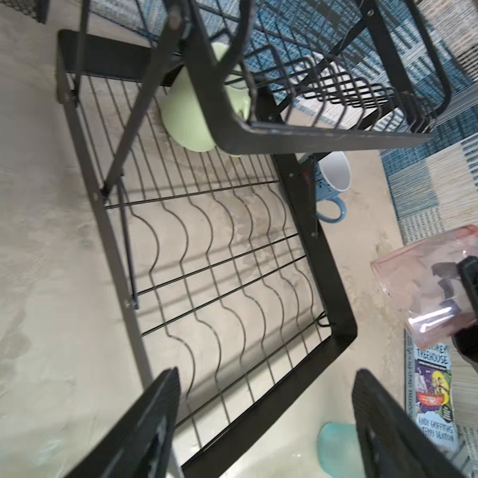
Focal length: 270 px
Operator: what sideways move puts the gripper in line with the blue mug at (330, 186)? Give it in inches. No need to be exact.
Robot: right by 4
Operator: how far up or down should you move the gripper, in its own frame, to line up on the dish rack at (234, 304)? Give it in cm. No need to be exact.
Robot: down by 15
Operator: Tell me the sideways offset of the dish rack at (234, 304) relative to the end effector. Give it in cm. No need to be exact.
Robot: left by 4
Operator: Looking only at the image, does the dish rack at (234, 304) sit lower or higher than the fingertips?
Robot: higher
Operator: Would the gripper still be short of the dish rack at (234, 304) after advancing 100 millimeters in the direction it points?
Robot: yes
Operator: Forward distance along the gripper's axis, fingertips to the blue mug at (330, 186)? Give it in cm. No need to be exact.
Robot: 33
